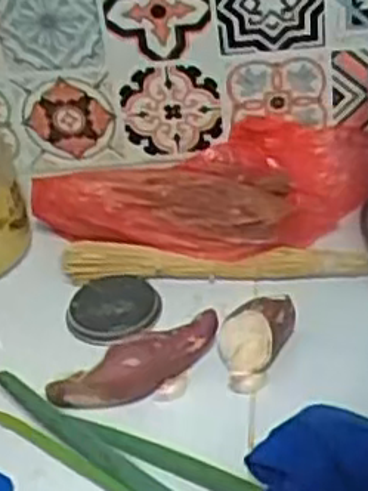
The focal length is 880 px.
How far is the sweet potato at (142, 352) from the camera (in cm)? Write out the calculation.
Edge pixels: (44, 394), (219, 325)
Real span ~ 14.8 cm
Apparent span = sqrt((219 - 44)**2 + (394 - 325)**2) = 188 px
Depth = focal length * real span / apparent span = 880 * 14.8 / 188 = 69.3 cm
